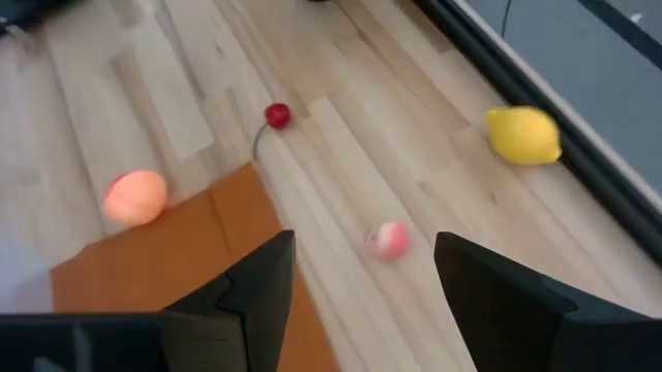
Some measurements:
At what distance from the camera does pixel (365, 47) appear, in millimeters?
approx. 353 millimeters
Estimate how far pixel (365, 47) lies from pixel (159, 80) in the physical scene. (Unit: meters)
approx. 0.236 meters
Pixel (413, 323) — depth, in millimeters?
approx. 265 millimeters
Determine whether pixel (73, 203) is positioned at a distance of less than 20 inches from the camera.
yes
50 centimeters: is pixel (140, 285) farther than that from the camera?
no
